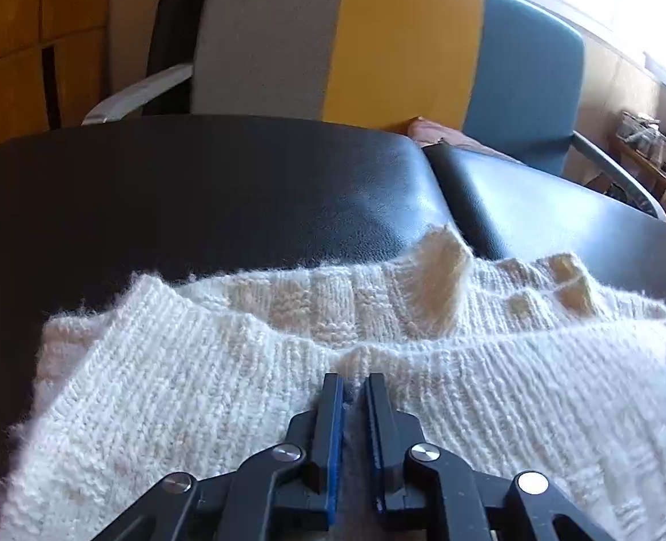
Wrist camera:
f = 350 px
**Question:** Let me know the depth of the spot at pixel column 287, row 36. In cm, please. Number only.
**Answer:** 80.9

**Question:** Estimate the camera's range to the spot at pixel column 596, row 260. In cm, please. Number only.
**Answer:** 29.3

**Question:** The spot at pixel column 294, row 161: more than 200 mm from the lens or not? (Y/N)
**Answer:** Y.

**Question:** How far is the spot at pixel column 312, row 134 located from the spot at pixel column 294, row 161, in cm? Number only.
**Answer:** 8.2

